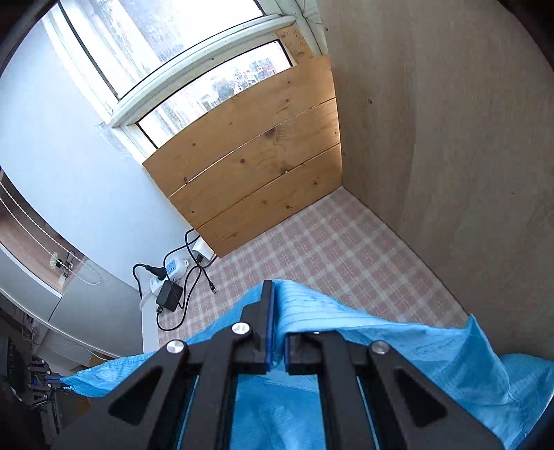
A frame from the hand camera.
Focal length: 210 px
Query: i need the depth for the spot at pixel [245, 358]
Result: Depth: 2.6 in.
Query: In this photo, does the spot at pixel [250, 173] lie less than 7 in from the point the shot was taken from? Answer yes or no.
Result: No.
Query: Along the viewing direction, how far away is the spot at pixel [304, 150]?
Result: 14.0 in, roughly.
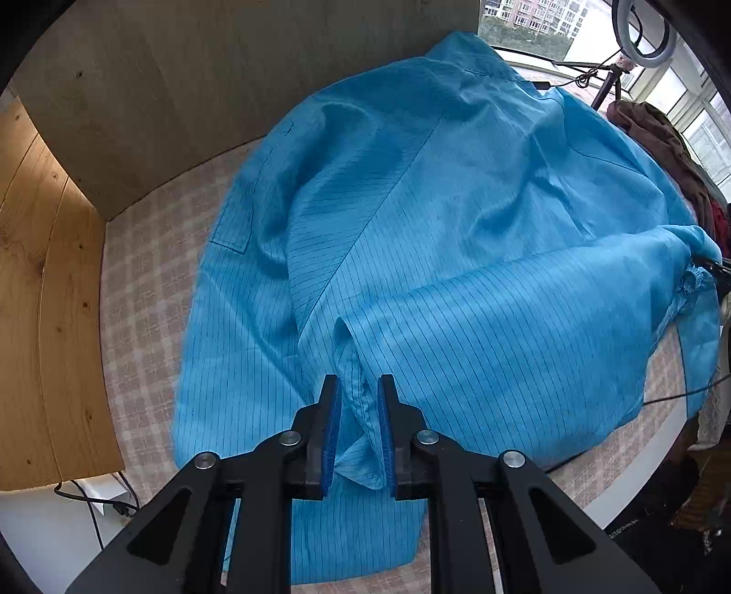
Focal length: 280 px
Query: i need the depth for the spot at pixel [312, 172]
Result: Depth: 8.6 in.
Query: In this photo, does the spot at pixel [164, 342] lie less than 13 in from the point the shot was taken from? Answer yes or no.
Result: Yes.
Query: Along the viewing direction, how far away is the spot at pixel [336, 84]?
Result: 8.1 in, roughly.
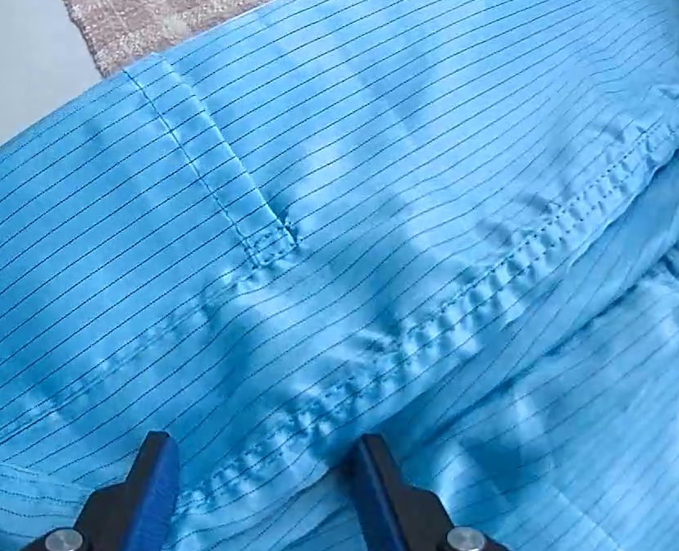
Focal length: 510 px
Query: i need the depth for the spot at pixel [333, 82]
Result: Depth: 5.7 in.
Query: In this photo, does the spot at pixel [471, 315] lie less than 1.9 in from the point the shot was taken from? Answer yes or no.
Result: No.
Query: Along the viewing direction, how far away is the spot at pixel [197, 75]?
Result: 5.4 in, roughly.
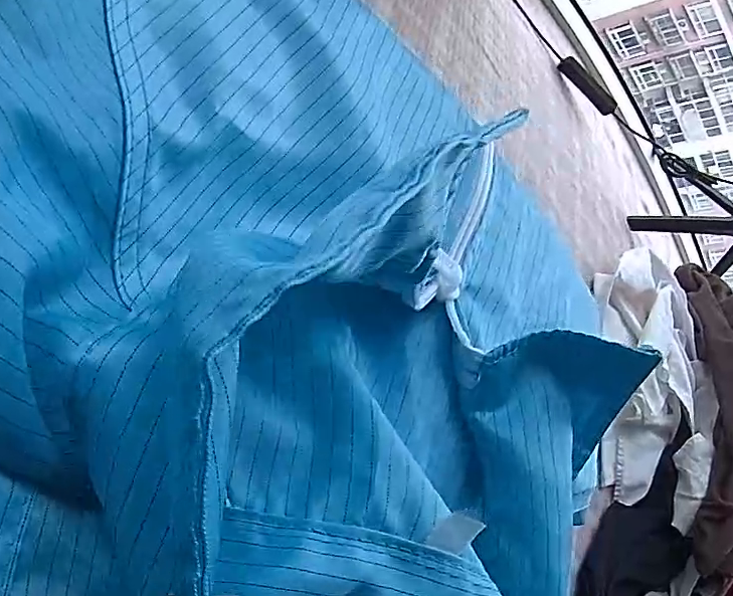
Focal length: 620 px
Query: i need the depth for the spot at pixel [38, 284]
Result: Depth: 4.2 in.
Query: In this photo, does the spot at pixel [652, 274] lie less than 40 in from the point the shot was taken from? Answer yes or no.
Result: Yes.
Query: Along the viewing direction, how far away is the spot at pixel [355, 62]?
Result: 7.4 in, roughly.
